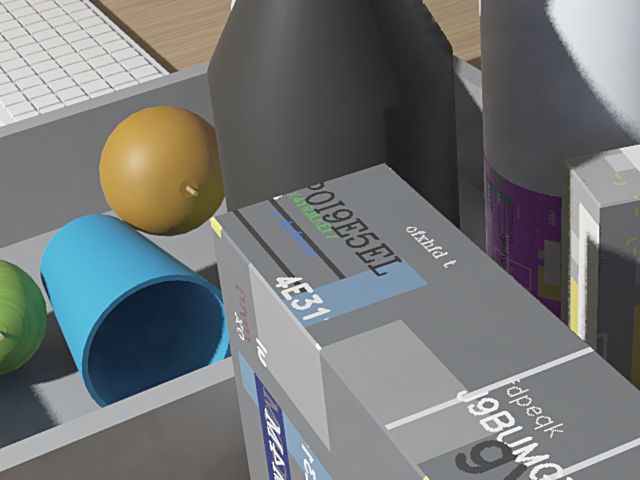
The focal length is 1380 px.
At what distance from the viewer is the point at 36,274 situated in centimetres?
81.5

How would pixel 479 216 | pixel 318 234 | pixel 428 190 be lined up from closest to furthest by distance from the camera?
1. pixel 318 234
2. pixel 428 190
3. pixel 479 216

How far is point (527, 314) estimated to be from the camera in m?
0.37

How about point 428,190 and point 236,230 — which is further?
point 428,190

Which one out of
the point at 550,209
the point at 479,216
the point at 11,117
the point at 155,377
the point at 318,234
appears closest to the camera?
the point at 318,234

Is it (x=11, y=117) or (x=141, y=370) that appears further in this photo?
(x=11, y=117)

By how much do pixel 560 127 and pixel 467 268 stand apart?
155mm

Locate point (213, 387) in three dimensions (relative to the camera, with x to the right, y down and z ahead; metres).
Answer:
(-0.046, 0.064, 0.595)

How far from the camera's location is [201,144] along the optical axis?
727 millimetres

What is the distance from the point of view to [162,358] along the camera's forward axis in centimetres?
71.9

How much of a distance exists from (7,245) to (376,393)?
21.17 inches

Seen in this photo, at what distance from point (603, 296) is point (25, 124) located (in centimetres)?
43.2

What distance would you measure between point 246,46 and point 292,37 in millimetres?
19

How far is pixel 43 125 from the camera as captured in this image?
821 mm

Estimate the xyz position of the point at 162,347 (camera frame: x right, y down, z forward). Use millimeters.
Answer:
(-83, 57, 723)

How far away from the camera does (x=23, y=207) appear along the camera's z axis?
2.751ft

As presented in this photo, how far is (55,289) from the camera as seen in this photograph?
0.70 meters

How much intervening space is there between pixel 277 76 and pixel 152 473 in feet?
0.72

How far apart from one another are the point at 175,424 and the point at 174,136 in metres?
0.19

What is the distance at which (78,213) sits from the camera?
0.86 metres

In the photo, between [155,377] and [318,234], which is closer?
[318,234]

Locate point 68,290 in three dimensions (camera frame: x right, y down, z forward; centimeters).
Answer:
(-12.5, 2.5, 68.5)

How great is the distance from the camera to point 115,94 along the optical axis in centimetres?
84.6
